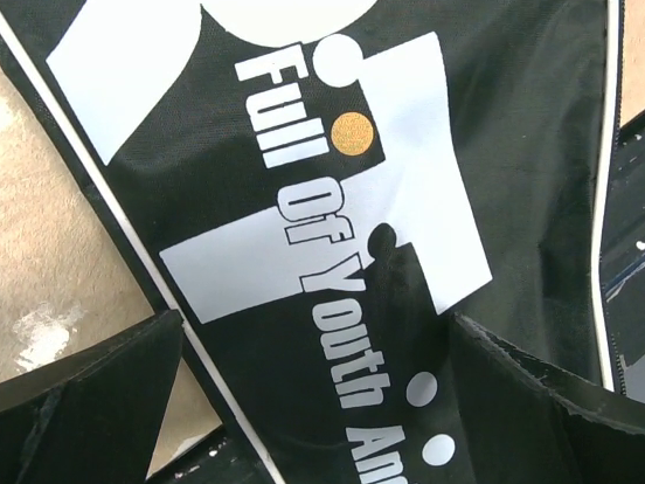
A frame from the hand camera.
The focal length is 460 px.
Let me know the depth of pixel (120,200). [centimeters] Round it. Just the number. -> 13
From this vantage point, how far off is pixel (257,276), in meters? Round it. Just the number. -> 0.14
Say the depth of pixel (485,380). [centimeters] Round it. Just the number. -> 11
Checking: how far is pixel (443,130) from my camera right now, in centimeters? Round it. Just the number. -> 14
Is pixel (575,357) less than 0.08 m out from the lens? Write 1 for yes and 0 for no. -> 0
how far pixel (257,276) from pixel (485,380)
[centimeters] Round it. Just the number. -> 7
